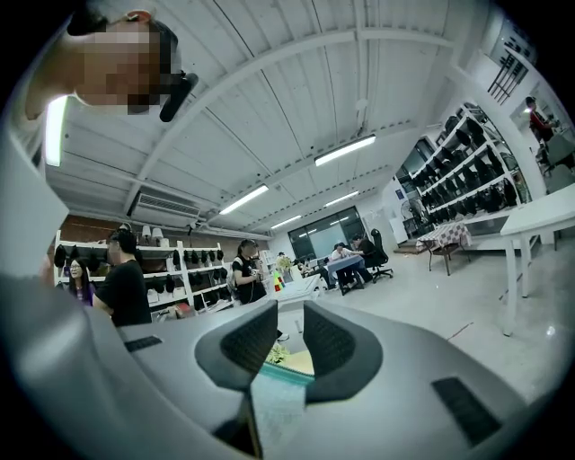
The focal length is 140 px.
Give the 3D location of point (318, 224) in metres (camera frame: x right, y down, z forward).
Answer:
(1.016, -0.357, 4.811)

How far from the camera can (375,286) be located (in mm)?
2463

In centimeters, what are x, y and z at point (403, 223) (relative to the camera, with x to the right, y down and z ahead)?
(442.9, -42.6, 438.9)

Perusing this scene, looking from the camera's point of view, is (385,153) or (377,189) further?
(377,189)

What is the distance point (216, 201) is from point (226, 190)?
472 mm

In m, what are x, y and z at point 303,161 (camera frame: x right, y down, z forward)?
(0.266, -1.495, 2.582)

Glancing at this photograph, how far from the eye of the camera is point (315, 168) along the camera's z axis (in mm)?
3035

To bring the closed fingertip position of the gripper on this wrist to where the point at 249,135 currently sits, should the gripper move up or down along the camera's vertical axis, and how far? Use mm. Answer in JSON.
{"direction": "up", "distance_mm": 1517}

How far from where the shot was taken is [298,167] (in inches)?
102.26

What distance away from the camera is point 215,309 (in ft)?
7.541

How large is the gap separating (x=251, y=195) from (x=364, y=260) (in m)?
2.749

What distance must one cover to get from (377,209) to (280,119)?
4664 mm

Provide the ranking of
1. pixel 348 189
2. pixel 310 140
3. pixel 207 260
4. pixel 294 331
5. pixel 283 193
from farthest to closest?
pixel 348 189
pixel 283 193
pixel 207 260
pixel 310 140
pixel 294 331

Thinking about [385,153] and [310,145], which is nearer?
[310,145]

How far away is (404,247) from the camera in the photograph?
3980mm

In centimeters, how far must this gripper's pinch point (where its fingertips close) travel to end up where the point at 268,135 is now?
234.3

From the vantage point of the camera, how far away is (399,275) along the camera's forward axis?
2387mm

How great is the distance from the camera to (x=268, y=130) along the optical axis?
172.9 centimetres

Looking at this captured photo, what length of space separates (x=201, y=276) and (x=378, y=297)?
3.257 m

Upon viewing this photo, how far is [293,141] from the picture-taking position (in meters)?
2.084

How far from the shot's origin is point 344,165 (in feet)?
10.581

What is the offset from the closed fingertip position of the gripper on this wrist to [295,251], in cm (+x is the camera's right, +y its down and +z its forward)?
(18.8, 57.6, 486.8)

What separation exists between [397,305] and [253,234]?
4.515 meters

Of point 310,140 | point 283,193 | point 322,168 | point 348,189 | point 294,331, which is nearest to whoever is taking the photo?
point 294,331

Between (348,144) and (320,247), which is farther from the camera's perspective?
(320,247)

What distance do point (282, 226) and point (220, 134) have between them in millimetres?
3738

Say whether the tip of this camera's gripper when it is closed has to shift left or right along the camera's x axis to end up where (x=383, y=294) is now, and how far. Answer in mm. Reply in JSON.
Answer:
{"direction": "right", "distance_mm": 1619}
